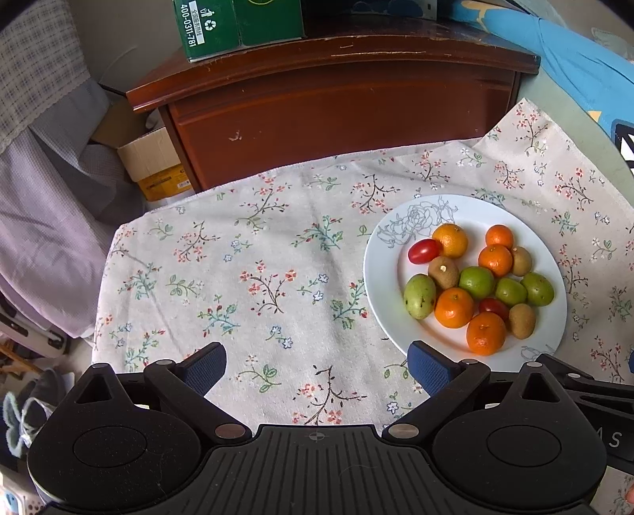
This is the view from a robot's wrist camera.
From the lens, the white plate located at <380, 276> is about 241 millimetres away.
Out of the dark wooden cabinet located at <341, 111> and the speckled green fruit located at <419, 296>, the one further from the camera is the dark wooden cabinet.
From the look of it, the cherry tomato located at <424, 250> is 238 millimetres from the camera.
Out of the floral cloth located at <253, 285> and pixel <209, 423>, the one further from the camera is the floral cloth located at <253, 285>.
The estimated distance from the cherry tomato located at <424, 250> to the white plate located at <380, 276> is 44 millimetres.
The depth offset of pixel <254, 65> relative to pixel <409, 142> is -123 millimetres.
